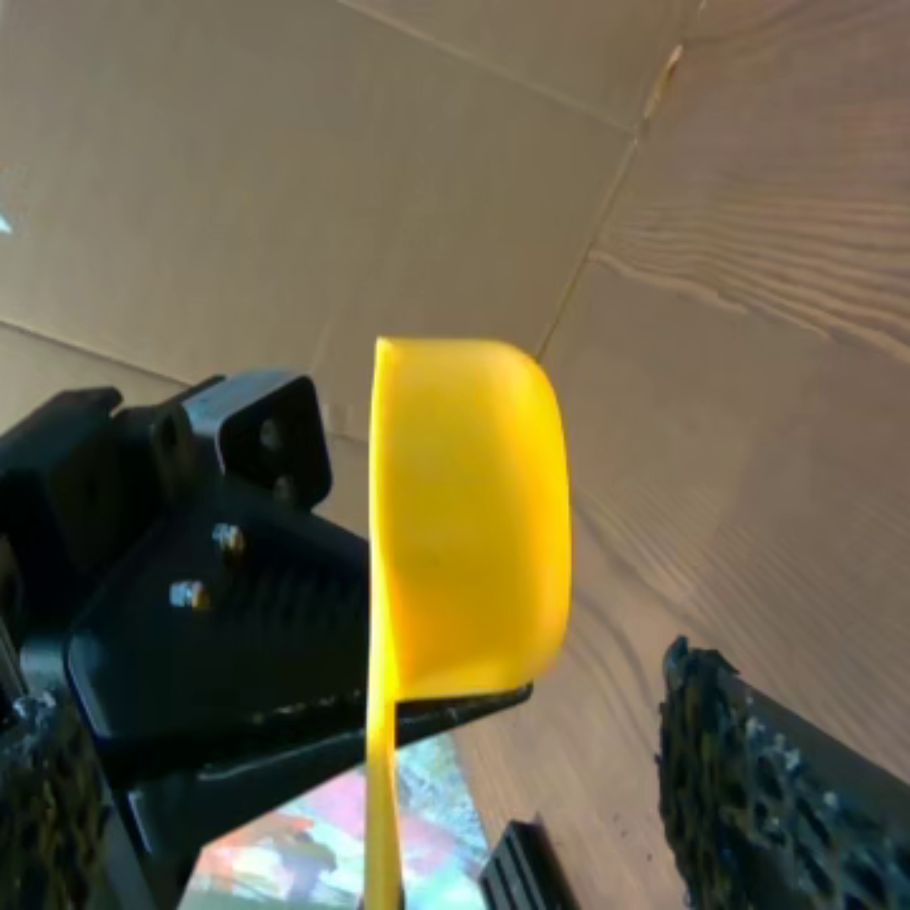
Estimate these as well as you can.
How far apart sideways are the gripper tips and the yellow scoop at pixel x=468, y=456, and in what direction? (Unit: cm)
My estimate is 1.8 centimeters to the right.
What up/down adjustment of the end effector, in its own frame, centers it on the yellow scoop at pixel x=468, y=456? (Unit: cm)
The gripper should go 2.1 centimeters up.
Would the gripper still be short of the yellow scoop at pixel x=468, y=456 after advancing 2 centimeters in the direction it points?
Yep
